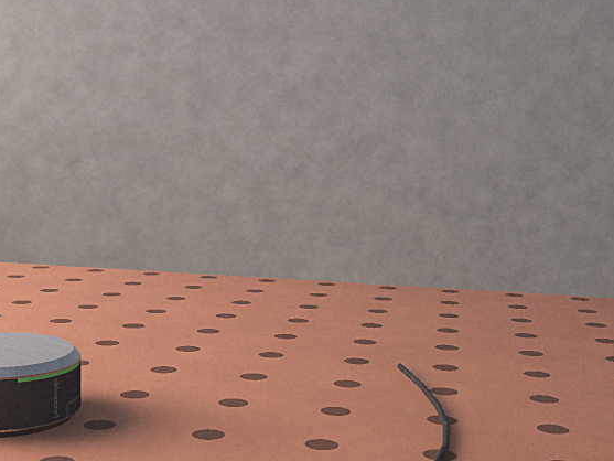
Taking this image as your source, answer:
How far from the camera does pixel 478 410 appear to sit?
0.562m

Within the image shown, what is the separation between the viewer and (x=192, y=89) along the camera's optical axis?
9.528ft

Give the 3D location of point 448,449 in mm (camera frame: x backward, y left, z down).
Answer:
(-489, -68, 105)

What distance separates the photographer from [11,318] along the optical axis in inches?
29.70

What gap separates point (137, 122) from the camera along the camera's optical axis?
2881mm

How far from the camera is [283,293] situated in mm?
893

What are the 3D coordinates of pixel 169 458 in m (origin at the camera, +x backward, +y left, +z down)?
(-0.466, 0.064, 0.106)

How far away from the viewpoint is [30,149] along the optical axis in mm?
2825

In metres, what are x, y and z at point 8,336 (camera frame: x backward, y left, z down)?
(-0.544, 0.162, 0.058)

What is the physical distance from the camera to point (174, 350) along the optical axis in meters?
0.674

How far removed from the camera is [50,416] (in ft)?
1.623

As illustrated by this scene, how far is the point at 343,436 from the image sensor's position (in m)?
0.509
